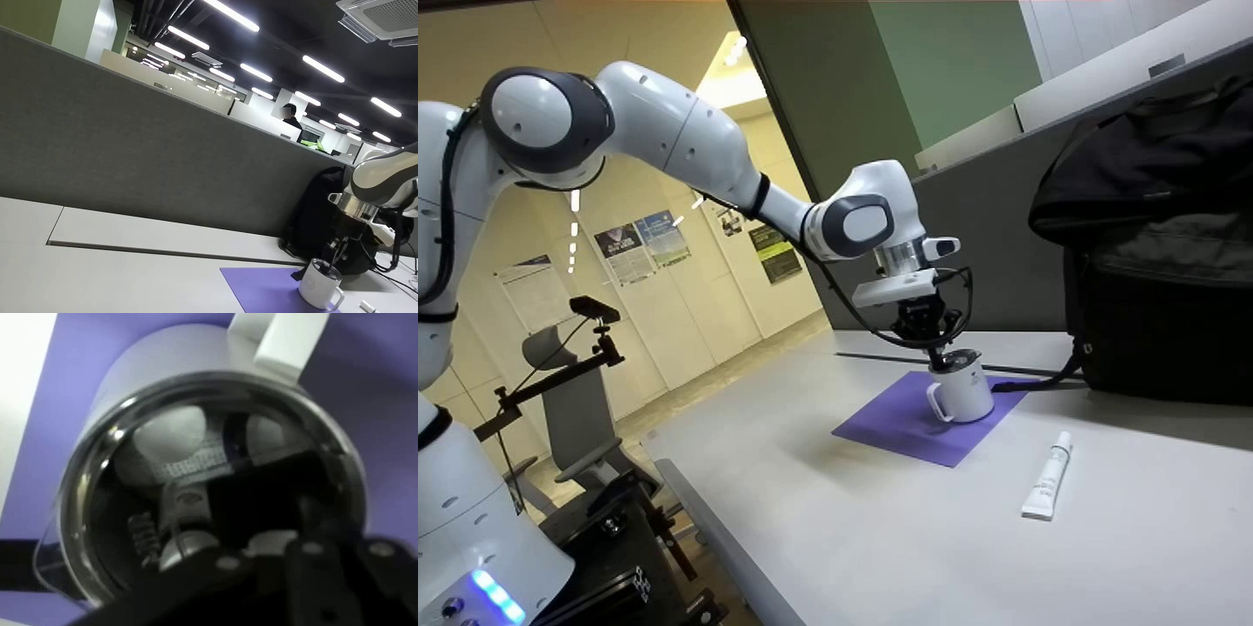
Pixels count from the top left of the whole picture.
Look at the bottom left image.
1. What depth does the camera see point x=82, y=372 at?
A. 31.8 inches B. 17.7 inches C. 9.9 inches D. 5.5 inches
C
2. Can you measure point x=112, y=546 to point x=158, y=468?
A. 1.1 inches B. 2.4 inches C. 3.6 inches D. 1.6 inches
A
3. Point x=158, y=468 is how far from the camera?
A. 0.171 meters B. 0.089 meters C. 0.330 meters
A
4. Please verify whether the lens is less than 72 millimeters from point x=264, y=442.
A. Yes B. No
B
